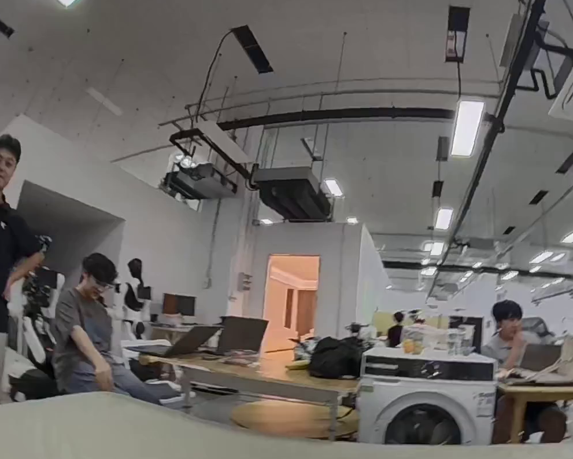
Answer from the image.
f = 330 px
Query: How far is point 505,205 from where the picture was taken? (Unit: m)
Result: Maybe 7.915 m.
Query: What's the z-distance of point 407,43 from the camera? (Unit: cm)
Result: About 455.2 cm from the camera.
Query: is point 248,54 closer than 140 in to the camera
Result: no
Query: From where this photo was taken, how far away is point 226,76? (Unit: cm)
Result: It's roughly 601.8 cm from the lens.
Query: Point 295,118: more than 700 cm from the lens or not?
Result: no
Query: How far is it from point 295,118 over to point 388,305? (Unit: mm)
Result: About 5692 mm, straight-line.
